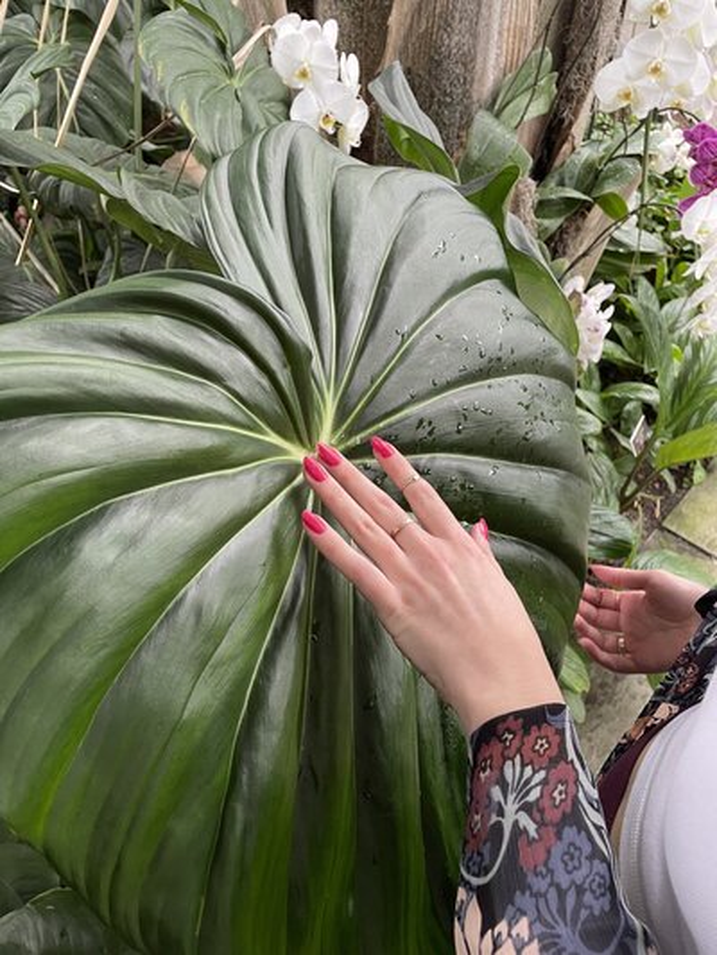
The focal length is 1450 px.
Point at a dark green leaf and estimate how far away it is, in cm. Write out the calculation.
Pixel: (212, 83)
Endpoints: (146, 25), (262, 128)
Apparent size = √((262 - 146)² + (128 - 25)²) = 155 px
Physical size ≈ 18.8 cm
Distance = focal length · physical size / apparent size = 1450 · 18.8 / 155 = 175.9 cm
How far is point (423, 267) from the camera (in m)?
1.441
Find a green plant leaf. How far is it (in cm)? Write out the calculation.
Pixel: (524, 255)
Endpoints: (483, 176), (574, 353)
Apparent size = √((574 - 483)² + (353 - 176)²) = 199 px
Physical size ≈ 23.4 cm
Distance = focal length · physical size / apparent size = 1450 · 23.4 / 199 = 170.5 cm
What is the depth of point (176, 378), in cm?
121.7
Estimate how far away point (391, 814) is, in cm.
128.5
